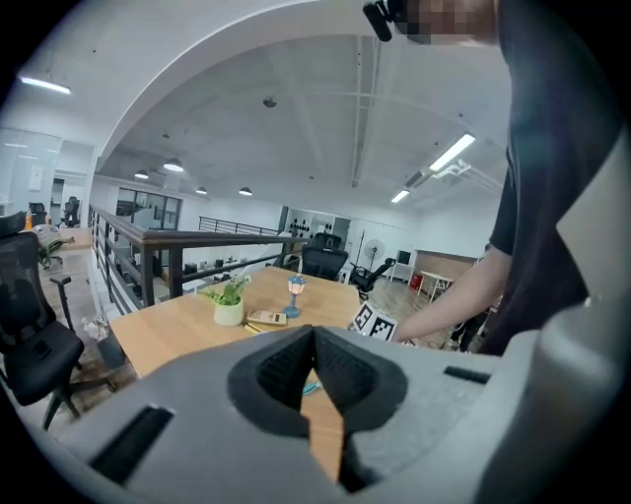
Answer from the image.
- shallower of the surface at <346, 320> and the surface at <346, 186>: surface at <346, 320>
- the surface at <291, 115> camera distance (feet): 7.8
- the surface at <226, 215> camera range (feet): 18.5
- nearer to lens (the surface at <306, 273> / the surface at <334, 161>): surface at <306, 273>
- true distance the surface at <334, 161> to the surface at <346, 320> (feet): 14.8
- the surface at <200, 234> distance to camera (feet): 2.2
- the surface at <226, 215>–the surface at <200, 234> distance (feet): 19.7
